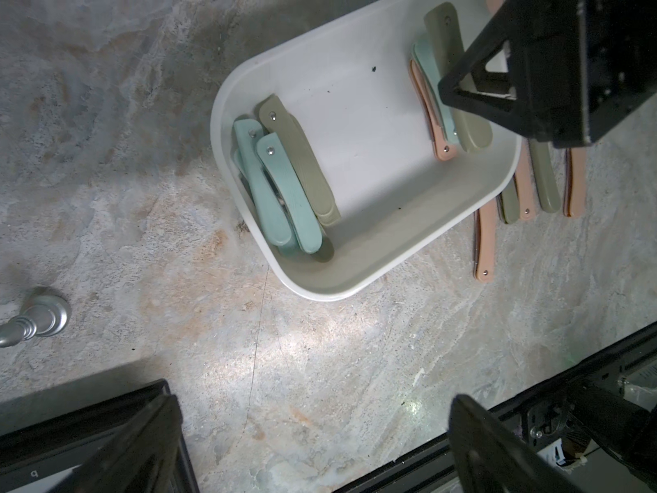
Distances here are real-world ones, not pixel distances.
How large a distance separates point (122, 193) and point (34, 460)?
177mm

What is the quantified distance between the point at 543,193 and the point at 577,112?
9.80 inches

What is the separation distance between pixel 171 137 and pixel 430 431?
1.312 feet

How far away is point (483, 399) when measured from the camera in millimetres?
362

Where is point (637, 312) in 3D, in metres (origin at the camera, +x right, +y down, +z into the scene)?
(0.477, 0.096, 0.459)

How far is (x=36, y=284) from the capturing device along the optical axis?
189 millimetres

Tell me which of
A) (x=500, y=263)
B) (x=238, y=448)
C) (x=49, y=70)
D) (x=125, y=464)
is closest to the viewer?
(x=125, y=464)

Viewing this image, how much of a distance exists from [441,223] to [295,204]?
0.121 meters

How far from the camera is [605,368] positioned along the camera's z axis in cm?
42.5

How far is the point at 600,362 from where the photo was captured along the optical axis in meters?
0.432

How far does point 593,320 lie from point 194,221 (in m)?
0.546

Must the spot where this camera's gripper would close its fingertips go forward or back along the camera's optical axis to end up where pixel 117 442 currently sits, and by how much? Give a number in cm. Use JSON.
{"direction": "back", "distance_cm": 2.6}

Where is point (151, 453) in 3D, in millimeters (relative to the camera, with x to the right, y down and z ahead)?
(-51, 55, 75)

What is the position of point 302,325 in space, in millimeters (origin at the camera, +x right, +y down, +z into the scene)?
(-27, 72, 266)

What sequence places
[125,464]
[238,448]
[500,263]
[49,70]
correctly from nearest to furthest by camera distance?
[125,464]
[49,70]
[238,448]
[500,263]

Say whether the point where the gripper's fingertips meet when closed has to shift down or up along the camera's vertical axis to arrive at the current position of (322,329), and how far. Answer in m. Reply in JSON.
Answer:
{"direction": "down", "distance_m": 0.025}

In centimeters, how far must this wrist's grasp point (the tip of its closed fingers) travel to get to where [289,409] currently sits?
20.4

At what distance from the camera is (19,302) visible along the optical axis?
0.610 ft

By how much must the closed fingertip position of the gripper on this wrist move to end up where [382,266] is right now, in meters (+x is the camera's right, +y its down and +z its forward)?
(0.047, -0.037, 0.122)

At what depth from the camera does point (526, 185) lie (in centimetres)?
33.9

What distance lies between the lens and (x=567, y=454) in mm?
425

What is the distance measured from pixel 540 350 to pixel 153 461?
1.525 feet

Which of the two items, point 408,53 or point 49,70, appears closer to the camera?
point 49,70

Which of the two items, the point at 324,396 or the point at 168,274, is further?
the point at 324,396

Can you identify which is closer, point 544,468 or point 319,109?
point 544,468

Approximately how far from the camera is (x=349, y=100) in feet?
0.850

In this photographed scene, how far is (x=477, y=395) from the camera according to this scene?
35.8 centimetres
